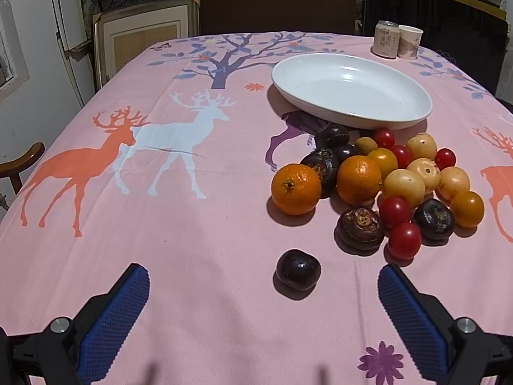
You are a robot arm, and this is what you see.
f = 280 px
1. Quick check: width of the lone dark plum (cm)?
3.2 cm
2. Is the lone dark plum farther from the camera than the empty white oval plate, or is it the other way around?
the empty white oval plate
